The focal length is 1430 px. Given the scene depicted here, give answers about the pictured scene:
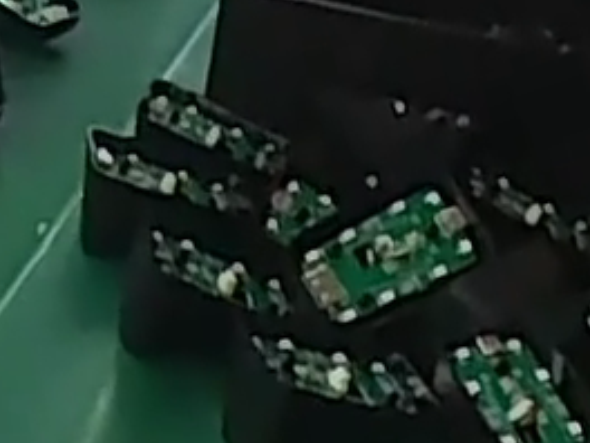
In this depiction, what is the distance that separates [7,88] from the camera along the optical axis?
2.152 feet

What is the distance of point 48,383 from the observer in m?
0.491

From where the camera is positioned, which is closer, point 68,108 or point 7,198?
point 7,198

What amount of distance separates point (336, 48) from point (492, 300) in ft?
0.491

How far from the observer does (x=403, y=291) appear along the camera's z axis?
19.98 inches

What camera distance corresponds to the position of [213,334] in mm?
480

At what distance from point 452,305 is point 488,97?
0.509 ft

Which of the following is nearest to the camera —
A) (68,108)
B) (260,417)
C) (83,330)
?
(260,417)

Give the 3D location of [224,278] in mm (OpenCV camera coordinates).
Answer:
(-25, 20, 499)

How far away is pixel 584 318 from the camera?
20.09 inches

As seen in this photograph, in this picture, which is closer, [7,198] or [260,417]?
[260,417]

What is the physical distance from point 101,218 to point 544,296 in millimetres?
165

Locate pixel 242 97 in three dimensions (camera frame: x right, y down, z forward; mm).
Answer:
(-22, -52, 597)

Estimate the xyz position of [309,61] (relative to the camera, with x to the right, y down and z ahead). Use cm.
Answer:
(0.6, -6.6, 59.7)

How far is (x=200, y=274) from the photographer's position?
0.500 meters

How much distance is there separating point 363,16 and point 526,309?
0.160m

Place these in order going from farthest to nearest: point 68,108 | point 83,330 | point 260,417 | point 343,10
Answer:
point 68,108, point 343,10, point 83,330, point 260,417

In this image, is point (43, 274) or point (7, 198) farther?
point (7, 198)

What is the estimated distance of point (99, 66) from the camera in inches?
29.75

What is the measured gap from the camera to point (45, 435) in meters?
0.470

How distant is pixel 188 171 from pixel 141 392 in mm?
115

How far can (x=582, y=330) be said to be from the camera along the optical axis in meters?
0.503

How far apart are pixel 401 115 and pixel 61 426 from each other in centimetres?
19.2
